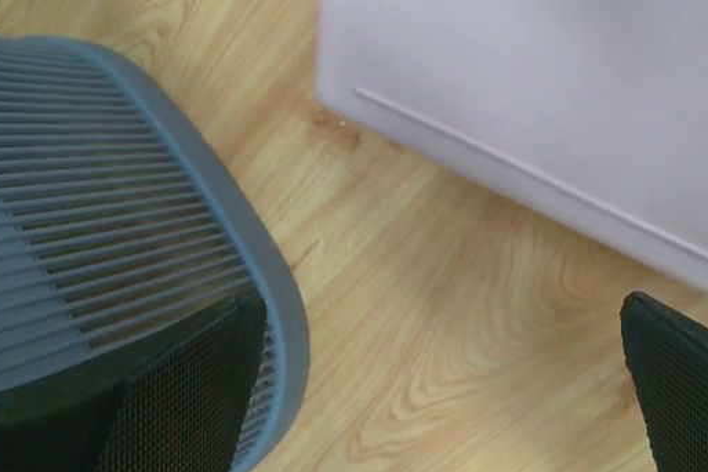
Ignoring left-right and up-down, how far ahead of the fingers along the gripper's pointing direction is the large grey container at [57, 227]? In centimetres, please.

About 4.1cm along the axis.

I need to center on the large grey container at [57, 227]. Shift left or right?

Going by the photo, left.

